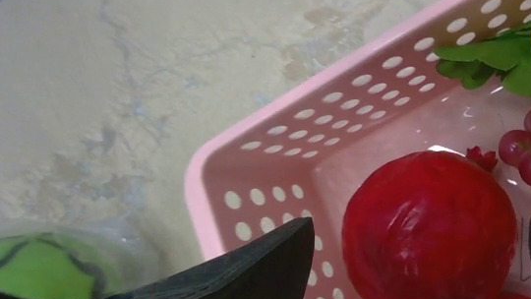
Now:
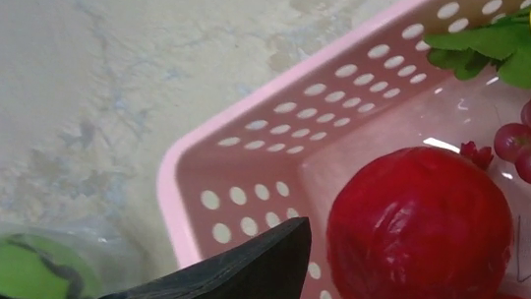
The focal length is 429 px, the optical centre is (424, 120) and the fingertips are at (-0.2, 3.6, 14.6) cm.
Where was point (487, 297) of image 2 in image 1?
[491, 294]
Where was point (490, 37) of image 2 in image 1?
[495, 50]
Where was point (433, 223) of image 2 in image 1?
[443, 221]
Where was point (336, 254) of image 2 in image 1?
[352, 251]
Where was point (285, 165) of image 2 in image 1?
[300, 169]
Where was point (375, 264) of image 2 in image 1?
[389, 259]
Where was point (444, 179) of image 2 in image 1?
[453, 180]
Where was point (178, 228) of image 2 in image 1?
[203, 226]
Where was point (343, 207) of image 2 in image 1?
[358, 206]
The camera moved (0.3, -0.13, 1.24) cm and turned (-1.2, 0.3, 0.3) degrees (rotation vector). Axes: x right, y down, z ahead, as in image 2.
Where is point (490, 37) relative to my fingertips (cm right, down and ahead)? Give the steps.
Match in image 1: (495, 50)
Lens distortion: small
Without the rotation = (495, 50) rotated by (1.2, -0.3, -0.3) degrees = (493, 40)
Shift in x = 493 − 490 = 3 px, too small to triangulate
Depth by eye ≈ 15.4 cm
Right of the camera = (x − centre x) × depth / focal length = (490 − 424) × 15.4 / 429 = 2.4 cm
Down from the camera = (y − centre y) × depth / focal length = (37 − 120) × 15.4 / 429 = -3.0 cm
Offset = (right, down, depth) − fingertips = (2.4, -3.0, 15.4) − (-0.2, 3.6, 14.6) = (2.6, -6.6, 0.8) cm
Would the fingertips close on that exact spot? no
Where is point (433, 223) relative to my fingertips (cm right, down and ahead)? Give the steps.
Match in image 1: (443, 221)
Lens distortion: small
Without the rotation = (443, 221) rotated by (1.2, -0.3, -0.3) degrees = (441, 211)
Shift in y = 211 − 223 = -12 px
Pixels from centre = 211 − 120 = 91 px
Depth = (focal length × move down − pixels from centre × move ahead) / shift = (429 × (-0.13) − 91 × 1.24) / (-12) = (-55.77 − 112.84) / (-12) = -168.61 / (-12) = 14.1 cm
Right of the camera = (x − centre x) × depth / focal length = (433 − 424) × 14.1 / 429 = 0.3 cm
Down from the camera = (y − centre y) × depth / focal length = (223 − 120) × 14.1 / 429 = 3.4 cm
Offset = (right, down, depth) − fingertips = (0.3, 3.4, 14.1) − (-0.2, 3.6, 14.6) = (0.5, -0.2, -0.5) cm
Would the fingertips close on that exact spot? yes
